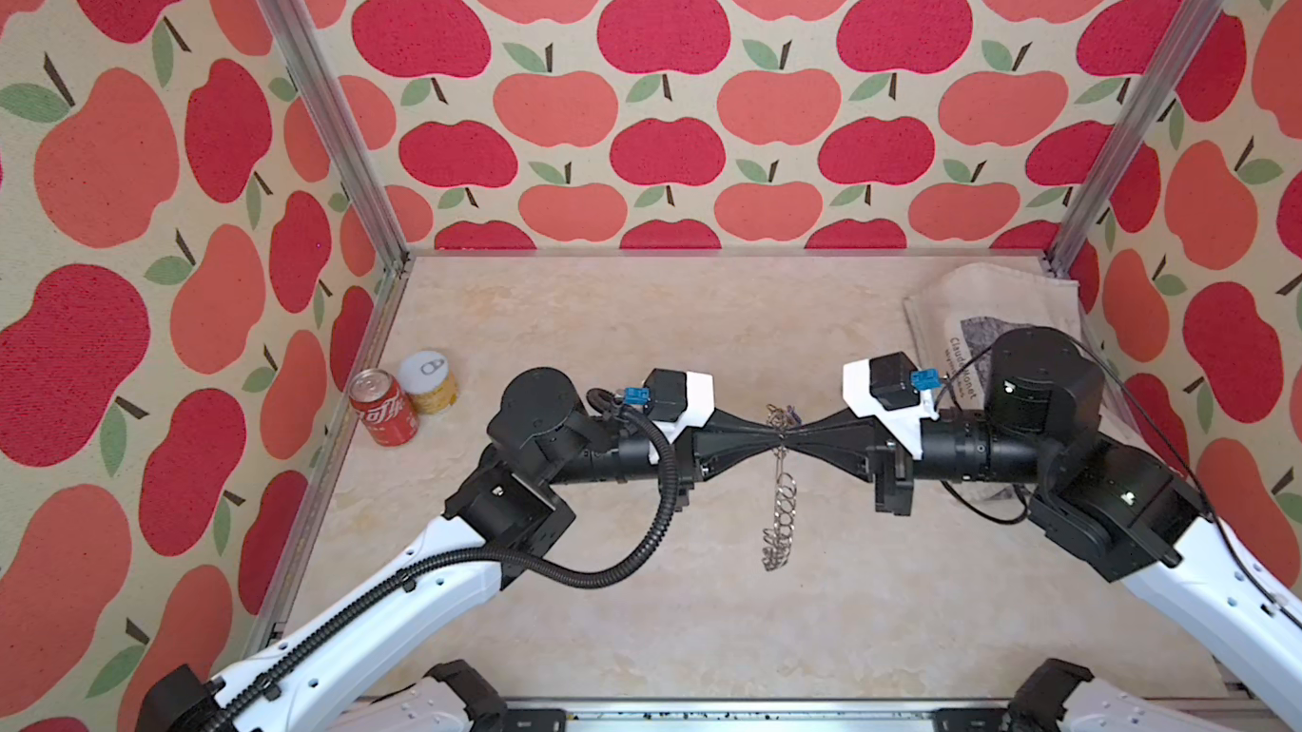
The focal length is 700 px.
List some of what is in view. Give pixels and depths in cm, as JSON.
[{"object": "red soda can", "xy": [388, 413], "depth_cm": 93.1}, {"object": "yellow can white lid", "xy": [426, 375], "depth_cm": 101.2}]
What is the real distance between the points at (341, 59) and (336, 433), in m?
0.555
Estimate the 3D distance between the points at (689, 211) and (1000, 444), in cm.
79.6
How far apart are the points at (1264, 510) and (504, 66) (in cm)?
112.6
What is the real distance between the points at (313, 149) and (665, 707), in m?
0.926
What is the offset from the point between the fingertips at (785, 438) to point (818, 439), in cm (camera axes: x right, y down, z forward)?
2.3, -0.4, -2.5
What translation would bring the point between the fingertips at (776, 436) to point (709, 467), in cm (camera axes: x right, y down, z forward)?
-5.7, 2.8, 0.8
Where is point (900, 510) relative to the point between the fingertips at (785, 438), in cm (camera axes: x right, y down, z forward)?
8.5, 5.0, -3.7
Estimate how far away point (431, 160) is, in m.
1.139
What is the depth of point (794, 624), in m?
0.837
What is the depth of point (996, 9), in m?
0.961
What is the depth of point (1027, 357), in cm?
47.9
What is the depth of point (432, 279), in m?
1.212
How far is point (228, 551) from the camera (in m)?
0.837
